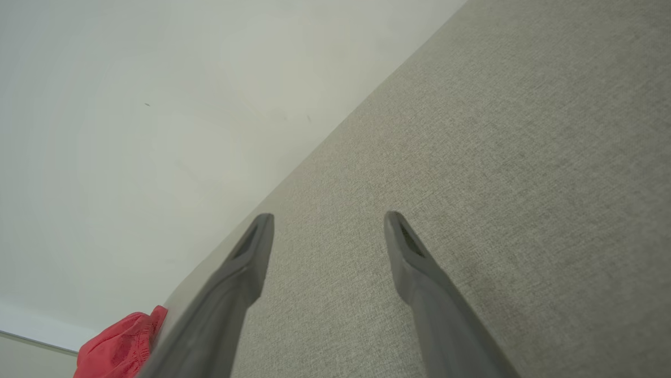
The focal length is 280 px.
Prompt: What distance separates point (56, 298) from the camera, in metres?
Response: 0.82 m

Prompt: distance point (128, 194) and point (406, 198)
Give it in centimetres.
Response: 70 cm

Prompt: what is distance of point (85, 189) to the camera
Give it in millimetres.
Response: 635 mm

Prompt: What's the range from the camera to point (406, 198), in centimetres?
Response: 20 cm

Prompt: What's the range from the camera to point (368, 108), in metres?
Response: 0.35 m

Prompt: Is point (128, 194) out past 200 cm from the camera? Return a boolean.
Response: False

